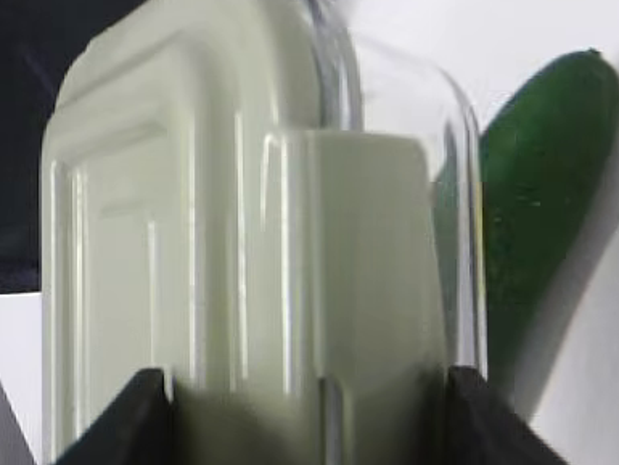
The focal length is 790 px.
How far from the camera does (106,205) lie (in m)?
0.143

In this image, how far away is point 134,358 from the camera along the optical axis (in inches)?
5.04

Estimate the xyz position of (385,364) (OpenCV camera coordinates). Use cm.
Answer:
(0.9, 1.7, 9.8)

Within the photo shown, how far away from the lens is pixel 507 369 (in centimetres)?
25.9

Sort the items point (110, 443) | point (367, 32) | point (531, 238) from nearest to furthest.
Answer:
1. point (110, 443)
2. point (531, 238)
3. point (367, 32)

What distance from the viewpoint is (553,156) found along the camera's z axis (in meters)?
0.242

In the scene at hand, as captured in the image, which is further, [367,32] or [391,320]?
[367,32]

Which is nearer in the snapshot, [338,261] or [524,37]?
[338,261]

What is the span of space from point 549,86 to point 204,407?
18.3cm

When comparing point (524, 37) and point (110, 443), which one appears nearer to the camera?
point (110, 443)

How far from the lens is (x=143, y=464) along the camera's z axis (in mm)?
93

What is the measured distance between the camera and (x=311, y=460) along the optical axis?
0.304 feet

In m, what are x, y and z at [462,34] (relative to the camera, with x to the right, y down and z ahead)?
(0.062, -0.080, 0.322)

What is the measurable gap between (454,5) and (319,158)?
10.05 inches

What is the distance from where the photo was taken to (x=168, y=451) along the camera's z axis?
10.5 centimetres

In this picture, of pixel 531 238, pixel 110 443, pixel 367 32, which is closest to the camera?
pixel 110 443

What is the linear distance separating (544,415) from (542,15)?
14.3 cm

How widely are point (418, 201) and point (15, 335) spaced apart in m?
0.659

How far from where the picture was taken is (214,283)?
104 mm

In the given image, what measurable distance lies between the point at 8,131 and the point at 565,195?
9.34 inches

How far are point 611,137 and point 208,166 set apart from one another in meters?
0.174

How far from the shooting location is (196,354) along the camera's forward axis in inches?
4.12

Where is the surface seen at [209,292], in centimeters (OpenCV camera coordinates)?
(-1.3, 0.8, 10.4)
